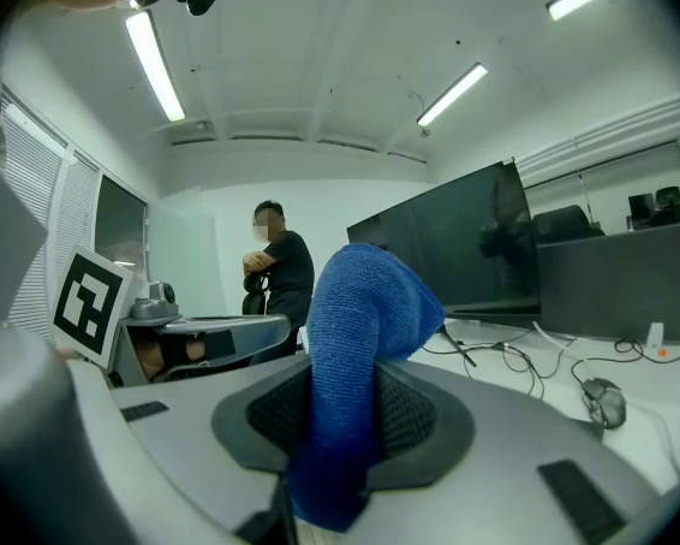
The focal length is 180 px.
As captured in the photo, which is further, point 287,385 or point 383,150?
point 383,150

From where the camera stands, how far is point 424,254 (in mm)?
492

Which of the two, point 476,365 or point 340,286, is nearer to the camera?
point 340,286

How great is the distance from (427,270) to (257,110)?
2.496 m

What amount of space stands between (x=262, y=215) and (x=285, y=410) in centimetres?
123.4

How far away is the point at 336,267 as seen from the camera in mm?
111

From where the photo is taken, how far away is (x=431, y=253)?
473 mm

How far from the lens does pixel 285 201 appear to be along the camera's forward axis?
8.294 feet

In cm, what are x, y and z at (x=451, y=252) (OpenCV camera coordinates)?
(29.0, -5.2, 42.8)

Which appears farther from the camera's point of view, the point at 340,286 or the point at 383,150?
the point at 383,150

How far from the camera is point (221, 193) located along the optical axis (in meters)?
2.237

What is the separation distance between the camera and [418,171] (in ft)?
11.544

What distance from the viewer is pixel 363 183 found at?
3.007m

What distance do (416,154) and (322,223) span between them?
114.07 inches

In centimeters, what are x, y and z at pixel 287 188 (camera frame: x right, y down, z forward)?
(-80.4, -128.0, 256.3)

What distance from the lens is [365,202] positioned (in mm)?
2973

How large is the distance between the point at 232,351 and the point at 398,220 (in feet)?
1.780

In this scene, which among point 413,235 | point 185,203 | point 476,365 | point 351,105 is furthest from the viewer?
point 351,105

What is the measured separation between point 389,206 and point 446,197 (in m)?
2.980

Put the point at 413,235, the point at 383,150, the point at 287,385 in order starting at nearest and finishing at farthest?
1. the point at 287,385
2. the point at 413,235
3. the point at 383,150

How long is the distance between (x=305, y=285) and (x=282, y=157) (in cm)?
256.4

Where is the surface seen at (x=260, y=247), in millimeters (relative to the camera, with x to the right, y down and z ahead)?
(-1090, -339, 2351)

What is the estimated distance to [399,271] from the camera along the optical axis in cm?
11.1
